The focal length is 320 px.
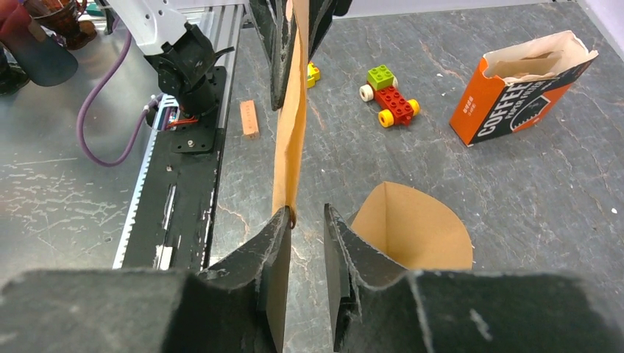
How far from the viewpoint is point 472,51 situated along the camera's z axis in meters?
0.596

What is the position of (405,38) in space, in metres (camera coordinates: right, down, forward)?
(0.189, -0.276, 0.628)

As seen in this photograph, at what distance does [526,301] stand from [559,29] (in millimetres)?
796

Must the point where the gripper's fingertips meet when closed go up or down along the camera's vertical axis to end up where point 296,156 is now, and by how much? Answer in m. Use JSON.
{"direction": "up", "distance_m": 0.027}

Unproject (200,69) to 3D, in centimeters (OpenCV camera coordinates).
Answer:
(-16.2, -15.9, 46.7)

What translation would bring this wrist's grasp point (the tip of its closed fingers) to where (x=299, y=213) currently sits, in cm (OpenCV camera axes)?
(-1.5, 3.5, 30.8)

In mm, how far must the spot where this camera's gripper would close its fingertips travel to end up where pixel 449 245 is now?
154

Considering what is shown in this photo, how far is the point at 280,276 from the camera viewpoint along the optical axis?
95mm

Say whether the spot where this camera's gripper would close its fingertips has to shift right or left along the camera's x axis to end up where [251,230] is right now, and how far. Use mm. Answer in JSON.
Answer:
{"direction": "left", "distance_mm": 82}

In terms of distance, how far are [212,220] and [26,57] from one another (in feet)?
1.598

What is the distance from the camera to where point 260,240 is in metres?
0.101

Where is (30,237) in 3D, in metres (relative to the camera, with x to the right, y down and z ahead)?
(-0.412, 0.089, 0.464)

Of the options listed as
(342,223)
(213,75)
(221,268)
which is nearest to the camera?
(221,268)

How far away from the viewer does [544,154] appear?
476 mm

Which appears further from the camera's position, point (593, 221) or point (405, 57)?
point (405, 57)

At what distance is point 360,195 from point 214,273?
401 millimetres

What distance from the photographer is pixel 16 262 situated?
1.468 feet

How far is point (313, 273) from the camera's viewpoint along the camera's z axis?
414mm

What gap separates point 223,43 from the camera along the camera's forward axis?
0.662 metres

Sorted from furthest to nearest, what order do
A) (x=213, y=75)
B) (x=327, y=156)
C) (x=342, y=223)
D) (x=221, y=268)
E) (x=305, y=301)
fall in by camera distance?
(x=213, y=75) > (x=327, y=156) > (x=305, y=301) > (x=342, y=223) > (x=221, y=268)

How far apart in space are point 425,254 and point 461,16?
1.930 feet

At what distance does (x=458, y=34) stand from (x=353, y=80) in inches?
9.48

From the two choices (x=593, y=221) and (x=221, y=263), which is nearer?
(x=221, y=263)

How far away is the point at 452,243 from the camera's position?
24.8 cm

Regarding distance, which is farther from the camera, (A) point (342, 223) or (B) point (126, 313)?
(A) point (342, 223)

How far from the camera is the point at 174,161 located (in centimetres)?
51.4

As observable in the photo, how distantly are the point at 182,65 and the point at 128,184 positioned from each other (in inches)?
8.18
